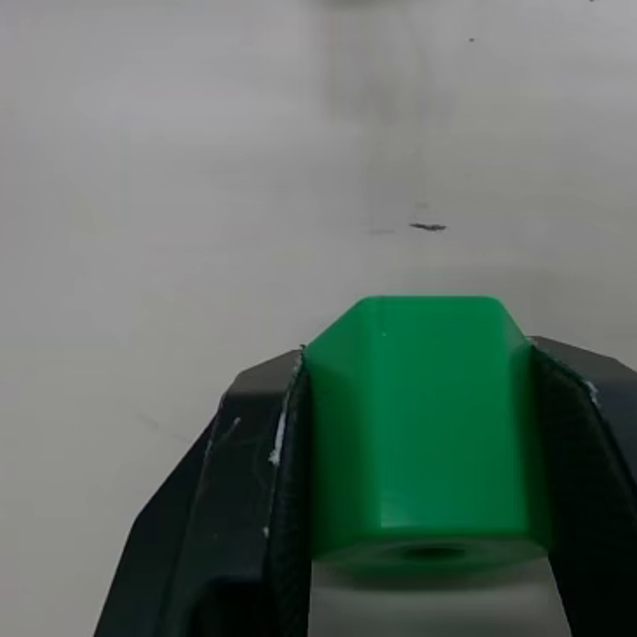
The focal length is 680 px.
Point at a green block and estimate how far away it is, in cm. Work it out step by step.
Location: (423, 435)
Endpoints: (314, 438), (537, 430)
Size in pixels = sqrt((537 - 314)^2 + (438 - 430)^2) = 223 px
Physical size ≈ 2.7 cm
Distance = focal length * physical size / size in pixels = 680 * 2.7 / 223 = 8.2 cm
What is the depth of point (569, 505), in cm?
7.5
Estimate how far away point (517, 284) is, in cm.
11.8
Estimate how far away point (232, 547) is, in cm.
6.0
